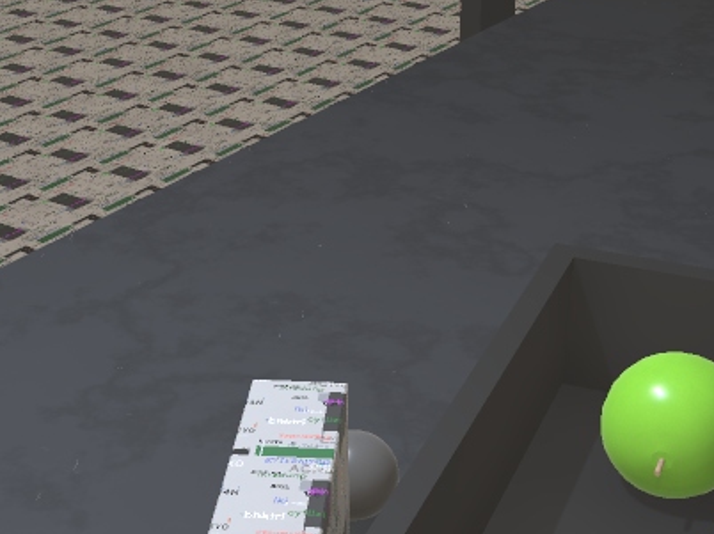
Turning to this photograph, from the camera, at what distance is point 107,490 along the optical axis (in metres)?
0.618

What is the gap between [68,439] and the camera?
0.656 m

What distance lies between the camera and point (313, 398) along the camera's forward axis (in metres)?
0.530

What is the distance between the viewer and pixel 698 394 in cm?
57.4

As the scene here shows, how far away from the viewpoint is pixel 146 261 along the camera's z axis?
0.830 m

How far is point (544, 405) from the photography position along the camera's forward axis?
662 mm

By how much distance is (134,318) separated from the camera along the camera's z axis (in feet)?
2.512

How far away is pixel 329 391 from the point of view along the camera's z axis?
1.755 feet

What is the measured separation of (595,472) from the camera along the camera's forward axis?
62.5cm
